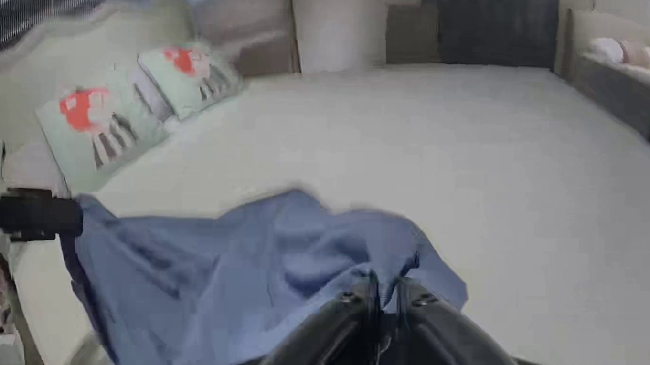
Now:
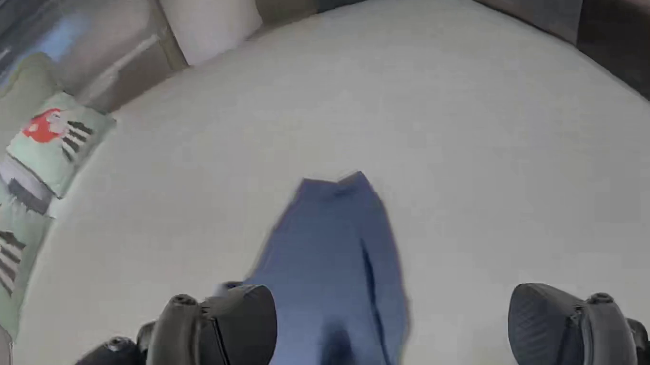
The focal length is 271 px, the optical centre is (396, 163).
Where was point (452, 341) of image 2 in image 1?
[565, 228]
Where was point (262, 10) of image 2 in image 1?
[388, 46]
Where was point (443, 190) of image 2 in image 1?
[557, 175]
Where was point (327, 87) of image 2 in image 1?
[479, 115]
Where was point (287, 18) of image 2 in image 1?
[411, 59]
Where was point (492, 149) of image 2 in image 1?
[581, 166]
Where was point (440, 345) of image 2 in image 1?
[559, 228]
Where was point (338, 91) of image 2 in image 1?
[487, 119]
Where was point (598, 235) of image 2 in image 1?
[632, 210]
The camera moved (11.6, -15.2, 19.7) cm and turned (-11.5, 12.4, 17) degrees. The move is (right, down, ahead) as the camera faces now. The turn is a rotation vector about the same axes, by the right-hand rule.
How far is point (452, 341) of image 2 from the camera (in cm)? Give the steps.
In image 1: (565, 228)
Lens distortion: too large to triangulate
Estimated depth ≈ 14.8 cm
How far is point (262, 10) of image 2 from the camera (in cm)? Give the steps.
In image 1: (388, 46)
Lens distortion: too large to triangulate
Estimated depth ≈ 136.0 cm
